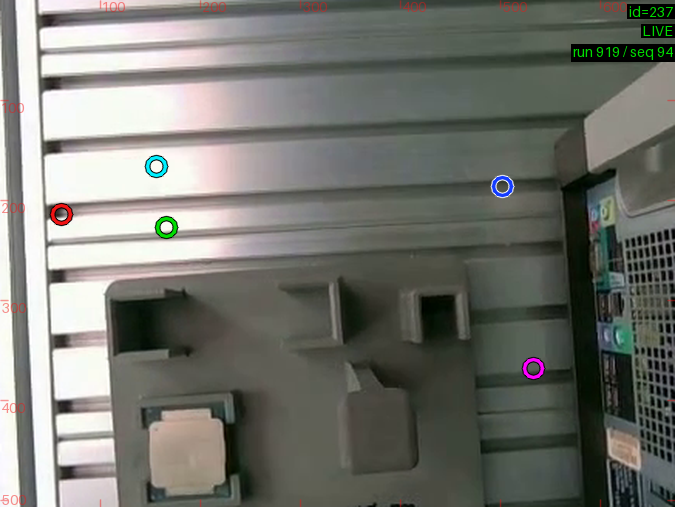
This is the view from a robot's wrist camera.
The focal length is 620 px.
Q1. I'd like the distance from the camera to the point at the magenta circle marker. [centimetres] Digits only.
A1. 37

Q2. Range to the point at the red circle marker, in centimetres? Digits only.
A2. 38

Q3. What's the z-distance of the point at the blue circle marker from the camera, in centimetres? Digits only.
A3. 38

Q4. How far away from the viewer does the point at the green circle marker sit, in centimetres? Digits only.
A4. 38

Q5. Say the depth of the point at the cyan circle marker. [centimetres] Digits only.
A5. 38

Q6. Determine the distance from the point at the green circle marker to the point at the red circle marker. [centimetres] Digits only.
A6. 7

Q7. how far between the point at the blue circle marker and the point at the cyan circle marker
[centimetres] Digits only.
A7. 21

